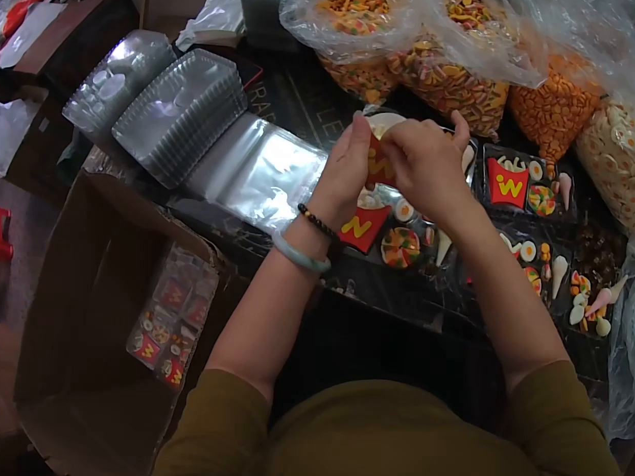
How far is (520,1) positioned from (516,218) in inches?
14.14

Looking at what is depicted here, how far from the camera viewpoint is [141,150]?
423 mm

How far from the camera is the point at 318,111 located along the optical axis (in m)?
0.503

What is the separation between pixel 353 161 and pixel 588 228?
44.2 centimetres

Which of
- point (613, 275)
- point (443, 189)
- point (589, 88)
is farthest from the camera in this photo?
point (613, 275)

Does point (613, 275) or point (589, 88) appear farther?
point (613, 275)

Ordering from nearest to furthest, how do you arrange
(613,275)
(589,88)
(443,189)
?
(443,189) → (589,88) → (613,275)

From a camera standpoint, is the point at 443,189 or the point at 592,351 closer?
the point at 443,189

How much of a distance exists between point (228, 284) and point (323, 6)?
0.472 metres

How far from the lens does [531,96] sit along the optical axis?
1.264 feet

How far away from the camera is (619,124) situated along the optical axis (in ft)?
0.973

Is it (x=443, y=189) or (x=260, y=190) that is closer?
(x=443, y=189)

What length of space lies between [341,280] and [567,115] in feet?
1.540

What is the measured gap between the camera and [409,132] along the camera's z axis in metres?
0.285

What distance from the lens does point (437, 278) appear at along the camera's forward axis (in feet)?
1.379

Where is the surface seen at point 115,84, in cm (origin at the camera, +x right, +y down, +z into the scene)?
(-33.5, -23.9, 38.4)

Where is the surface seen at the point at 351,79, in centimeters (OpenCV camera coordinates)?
(5.2, -26.4, 47.3)

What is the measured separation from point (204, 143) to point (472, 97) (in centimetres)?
43.1

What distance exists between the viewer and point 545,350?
0.831ft

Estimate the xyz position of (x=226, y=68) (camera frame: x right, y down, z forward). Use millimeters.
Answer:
(-150, -261, 424)

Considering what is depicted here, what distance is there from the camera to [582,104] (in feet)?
1.146

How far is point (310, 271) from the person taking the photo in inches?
12.92

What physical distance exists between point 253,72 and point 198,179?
25.0 cm
